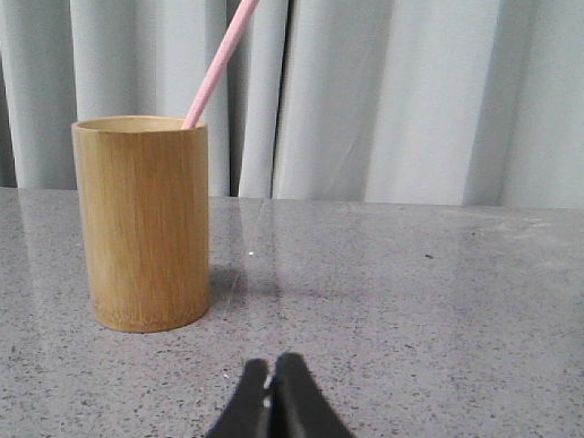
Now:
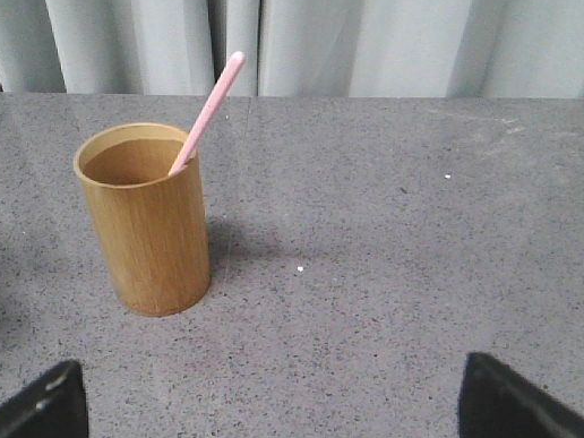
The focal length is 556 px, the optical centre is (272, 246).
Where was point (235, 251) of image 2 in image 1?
[240, 289]
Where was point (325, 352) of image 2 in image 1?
[348, 370]
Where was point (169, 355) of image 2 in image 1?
[147, 365]
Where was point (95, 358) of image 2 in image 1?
[53, 363]
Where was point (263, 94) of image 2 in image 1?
[277, 197]
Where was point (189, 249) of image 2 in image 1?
[187, 239]
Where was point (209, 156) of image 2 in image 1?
[218, 229]
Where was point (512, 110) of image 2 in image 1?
[533, 213]
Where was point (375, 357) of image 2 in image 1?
[413, 376]
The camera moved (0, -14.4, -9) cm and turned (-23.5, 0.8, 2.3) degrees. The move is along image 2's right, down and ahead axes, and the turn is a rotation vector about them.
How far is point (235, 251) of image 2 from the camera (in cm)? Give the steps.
Same point in image 1: (240, 289)
Lens distortion: small
Corrected for the turn = (240, 289) rotated by (23.5, -0.8, -2.3) degrees = (227, 55)
Shift in y = 55 - 251 = -196 px
Pixels from centre = 55 - 246 = -191 px
Depth = (focal length * move down - pixels from centre * move ahead) / shift = (556 * (-14.4) - (-191) * (-9)) / (-196) = (-8006.4 - 1719) / (-196) = -9725.4 / (-196) = 49.6 cm
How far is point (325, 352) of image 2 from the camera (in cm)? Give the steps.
Same point in image 1: (348, 370)
Lens distortion: small
Corrected for the turn = (348, 370) rotated by (23.5, -0.8, -2.3) degrees = (340, 136)
Shift in y = 136 - 352 = -216 px
Pixels from centre = 136 - 246 = -110 px
Depth = (focal length * move down - pixels from centre * move ahead) / shift = (556 * (-14.4) - (-110) * (-9)) / (-216) = (-8006.4 - 990) / (-216) = -8996.4 / (-216) = 41.6 cm
